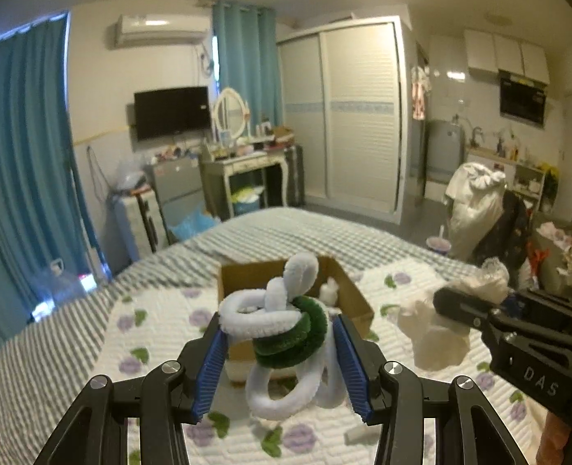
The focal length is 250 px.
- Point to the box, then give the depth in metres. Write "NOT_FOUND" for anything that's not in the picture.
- x=242, y=277, 0.46 m
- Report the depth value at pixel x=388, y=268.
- 0.60 m.
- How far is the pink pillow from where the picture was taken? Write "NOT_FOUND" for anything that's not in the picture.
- NOT_FOUND
